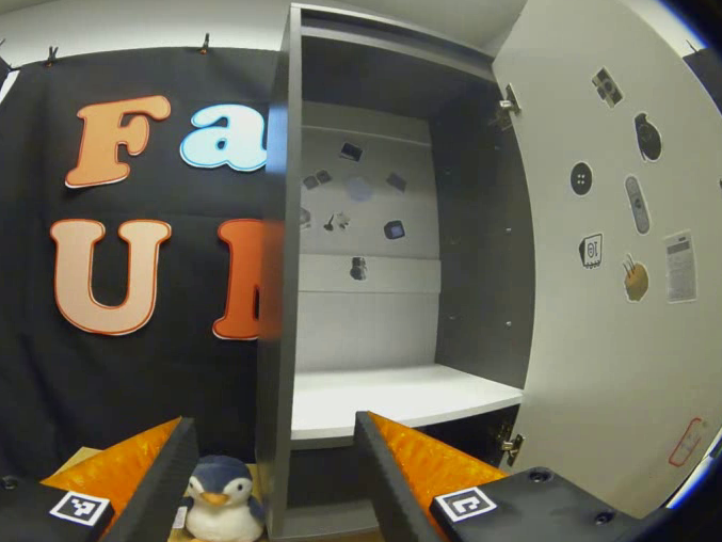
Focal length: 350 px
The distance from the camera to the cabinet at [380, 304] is 65.7 cm.
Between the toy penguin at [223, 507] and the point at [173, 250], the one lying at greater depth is the point at [173, 250].
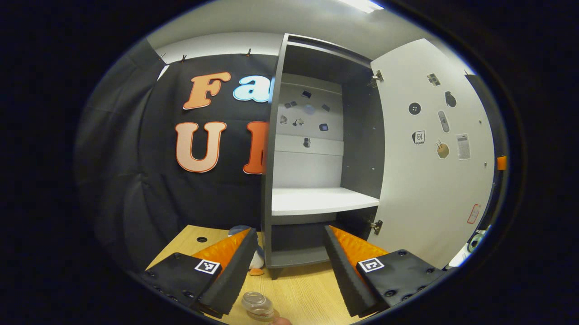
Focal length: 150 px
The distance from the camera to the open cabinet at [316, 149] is 61.5 cm.
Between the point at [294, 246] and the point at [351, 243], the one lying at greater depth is the point at [294, 246].
